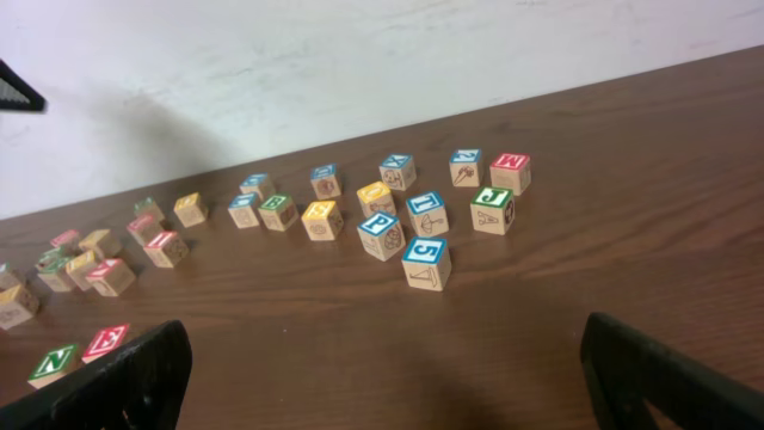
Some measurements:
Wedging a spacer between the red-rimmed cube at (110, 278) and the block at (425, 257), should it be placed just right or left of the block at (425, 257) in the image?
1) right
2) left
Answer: 2
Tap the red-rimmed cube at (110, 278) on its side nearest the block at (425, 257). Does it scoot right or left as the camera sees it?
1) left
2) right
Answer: 1
